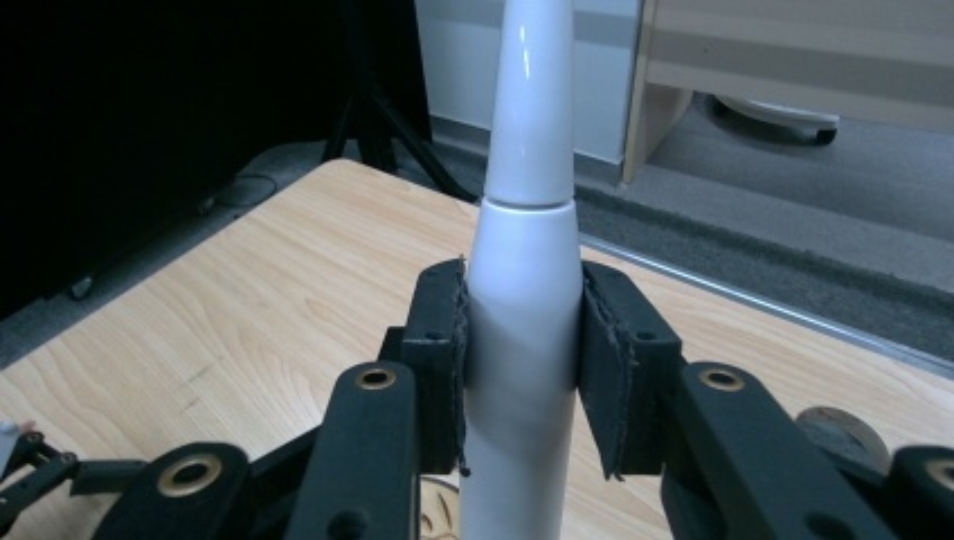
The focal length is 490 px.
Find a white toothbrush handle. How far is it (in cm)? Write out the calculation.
Position in the image: (523, 338)
Opposite edges: (466, 268), (581, 272)
Size in the image = √((581 - 466)² + (272 - 268)²) = 115 px
True size ≈ 2.1 cm
Depth = focal length · true size / size in the image = 490 · 2.1 / 115 = 8.9 cm
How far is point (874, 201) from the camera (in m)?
1.30
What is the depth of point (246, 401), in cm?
35.0
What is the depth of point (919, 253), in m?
1.16
